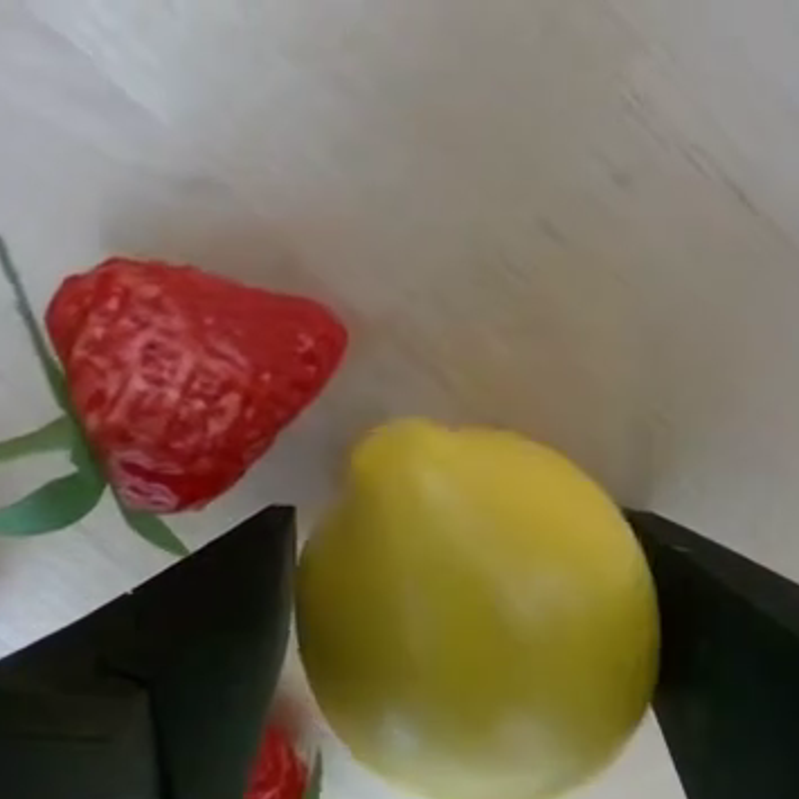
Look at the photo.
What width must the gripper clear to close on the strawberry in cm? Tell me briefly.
3.1 cm wide.

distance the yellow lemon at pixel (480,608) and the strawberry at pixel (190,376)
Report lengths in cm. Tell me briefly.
Straight line: 4.1 cm.

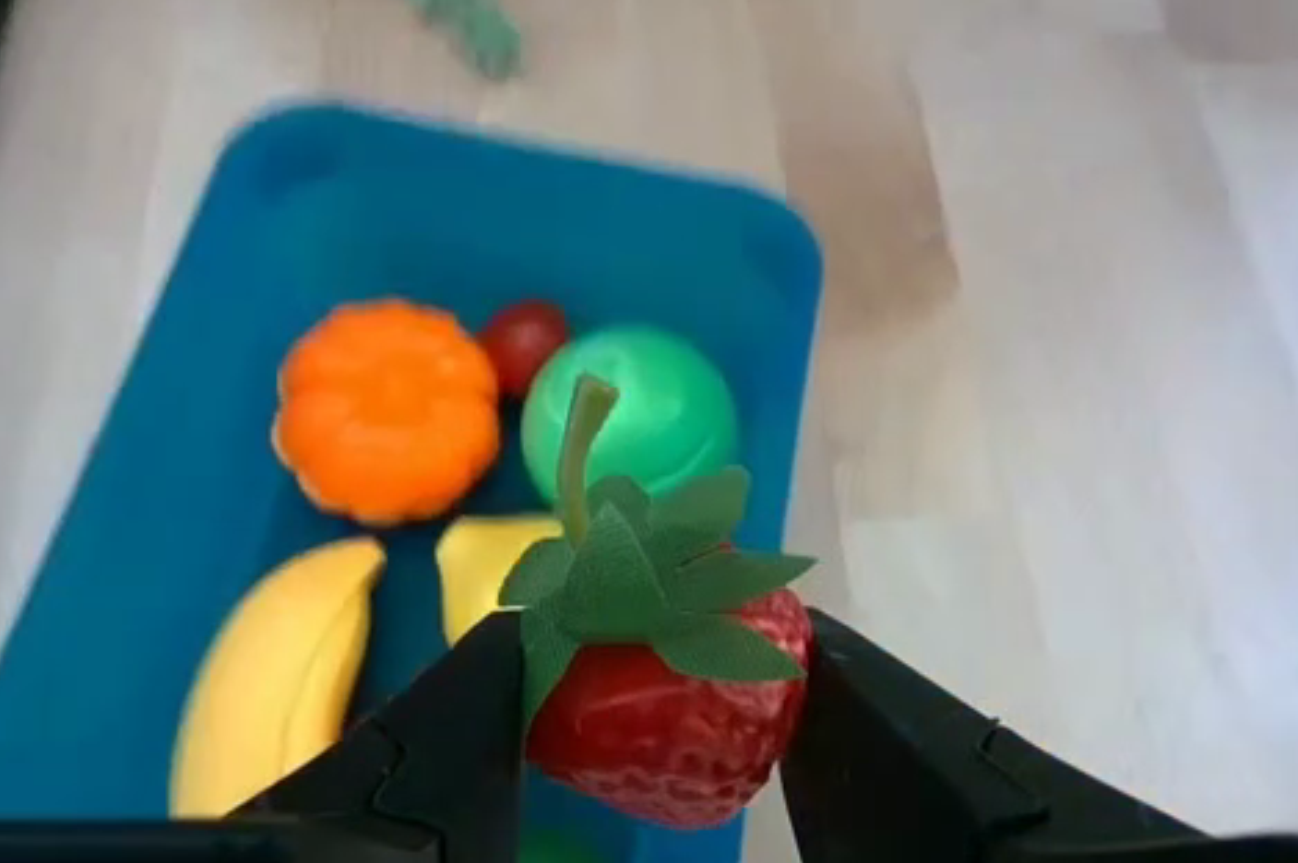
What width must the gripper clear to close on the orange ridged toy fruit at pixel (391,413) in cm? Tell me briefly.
4.9 cm wide.

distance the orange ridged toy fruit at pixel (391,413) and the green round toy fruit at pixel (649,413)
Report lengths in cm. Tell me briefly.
Straight line: 5.6 cm.

